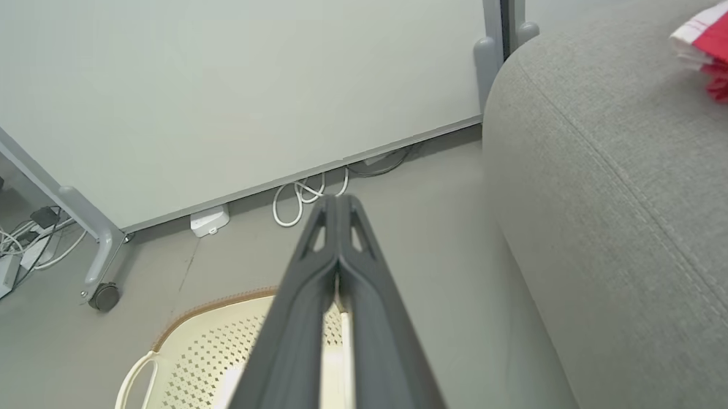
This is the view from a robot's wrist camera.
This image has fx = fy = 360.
Ranking point column 465, row 132 and point column 481, row 177 by distance from the camera, which comes out farther? Reply in plain English.

Point column 465, row 132, I'd say.

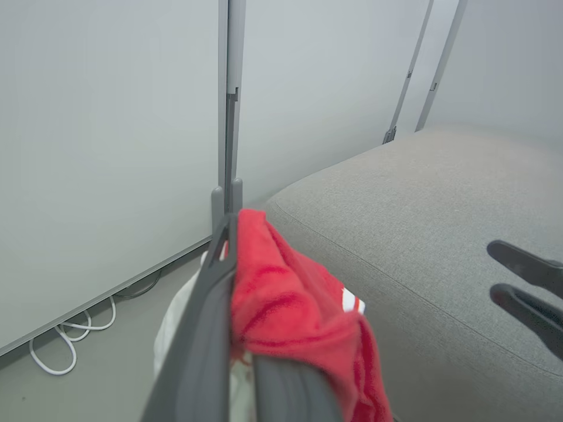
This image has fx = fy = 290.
Ranking point column 401, row 256 and point column 308, row 30 by distance from the camera, which comes out farther? Reply in plain English.

Point column 308, row 30, I'd say.

